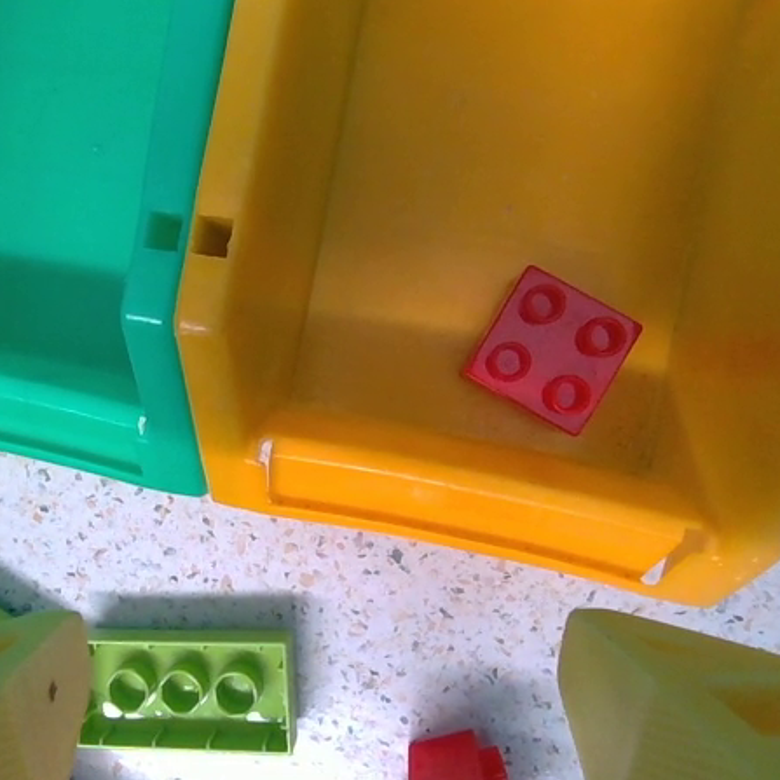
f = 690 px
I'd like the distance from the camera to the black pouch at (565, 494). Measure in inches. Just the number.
No black pouch visible.
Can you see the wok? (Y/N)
N.
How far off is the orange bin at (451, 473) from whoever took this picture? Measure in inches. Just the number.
5.8
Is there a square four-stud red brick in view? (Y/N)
Y.
